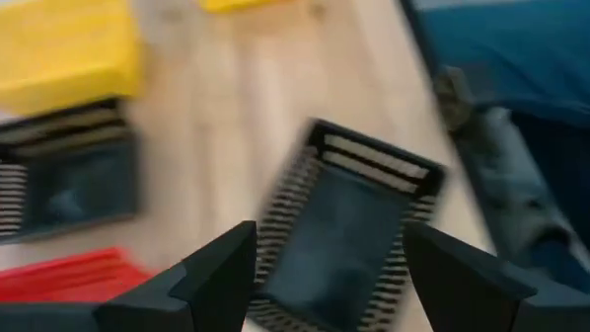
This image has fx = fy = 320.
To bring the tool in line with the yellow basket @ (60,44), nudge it left.
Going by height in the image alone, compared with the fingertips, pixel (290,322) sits lower.
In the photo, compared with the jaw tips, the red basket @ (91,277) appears lower.
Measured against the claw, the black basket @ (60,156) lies left.
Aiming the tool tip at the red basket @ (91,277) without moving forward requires 7 inches to the left and 4 inches down.
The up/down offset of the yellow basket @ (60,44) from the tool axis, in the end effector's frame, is 3 inches up.
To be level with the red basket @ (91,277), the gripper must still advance 5 inches.
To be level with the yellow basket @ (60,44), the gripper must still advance 11 inches.
